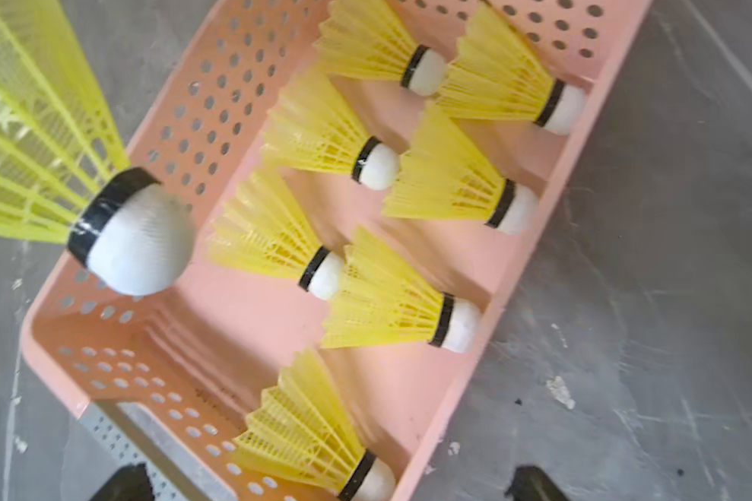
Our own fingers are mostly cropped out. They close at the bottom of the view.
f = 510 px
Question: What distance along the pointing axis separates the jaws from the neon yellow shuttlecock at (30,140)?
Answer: Approx. 28 millimeters.

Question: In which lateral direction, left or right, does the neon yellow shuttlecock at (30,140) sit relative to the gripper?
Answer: Confirmed: left.

